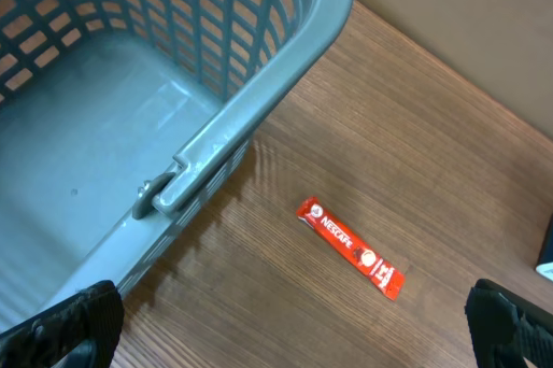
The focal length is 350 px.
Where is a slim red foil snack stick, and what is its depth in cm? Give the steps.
Pixel: (387, 279)
Endpoints: (302, 203), (400, 290)
Size in pixels = sqrt((400 - 302)^2 + (290 - 203)^2) = 131 px
Real size: about 15.7 cm
Distance from the camera = focal length * real size / size in pixels = 350 * 15.7 / 131 = 41.9 cm
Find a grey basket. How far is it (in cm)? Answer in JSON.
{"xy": [122, 78], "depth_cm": 41.7}
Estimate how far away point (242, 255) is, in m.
0.409
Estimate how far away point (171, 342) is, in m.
0.374
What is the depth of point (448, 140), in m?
0.490
